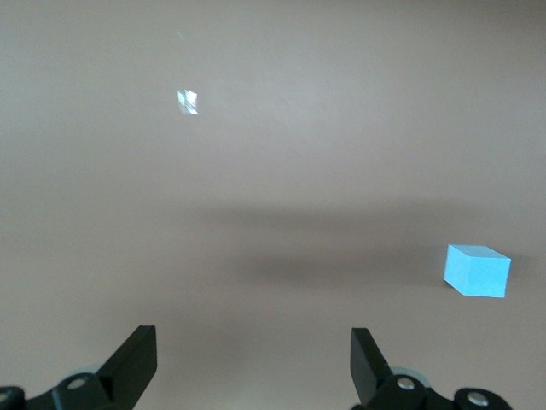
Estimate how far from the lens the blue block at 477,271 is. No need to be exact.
47 centimetres.
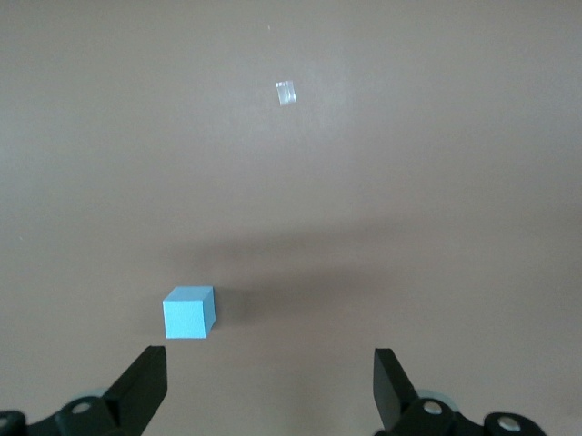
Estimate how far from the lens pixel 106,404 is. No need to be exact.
11 centimetres.
